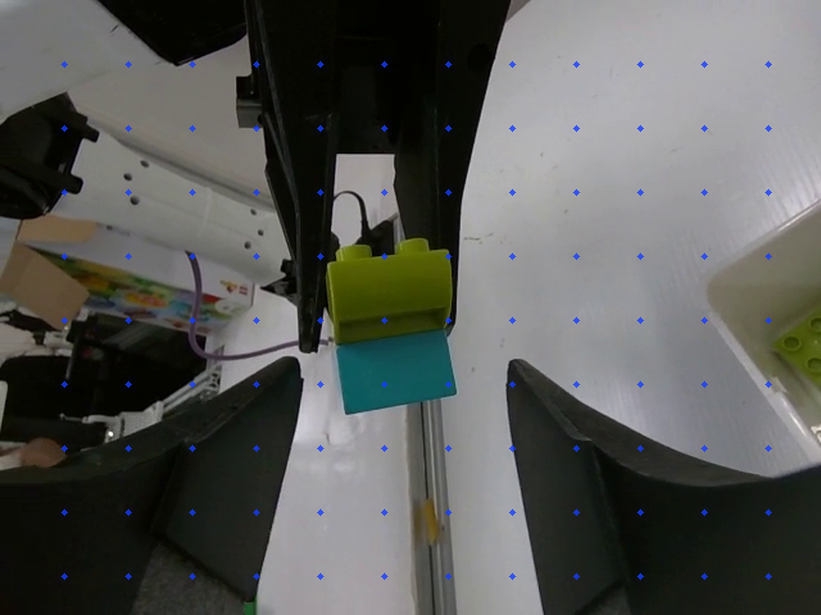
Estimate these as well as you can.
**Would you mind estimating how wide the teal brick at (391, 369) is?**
About 0.8 inches.

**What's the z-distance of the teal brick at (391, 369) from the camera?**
About 5.7 inches.

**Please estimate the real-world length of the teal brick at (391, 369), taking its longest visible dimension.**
About 1.3 inches.

